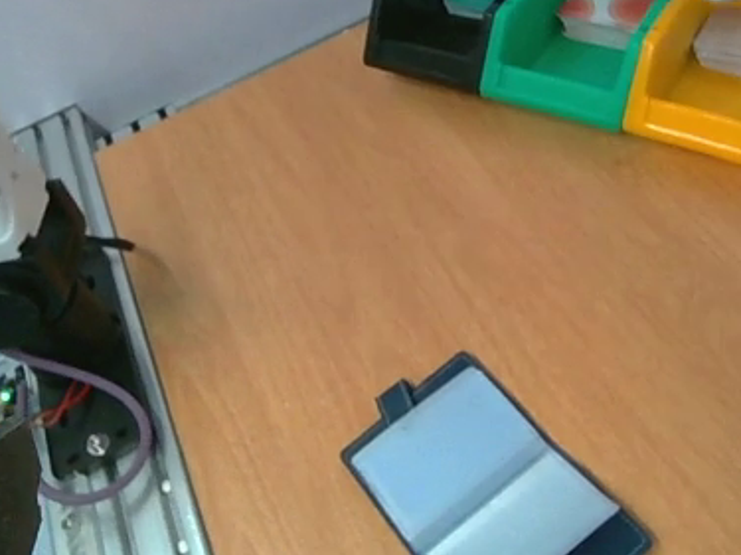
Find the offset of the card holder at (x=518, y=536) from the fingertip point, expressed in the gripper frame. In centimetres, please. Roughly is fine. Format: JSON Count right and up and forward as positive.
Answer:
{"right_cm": 7, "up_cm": -27, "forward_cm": 22}
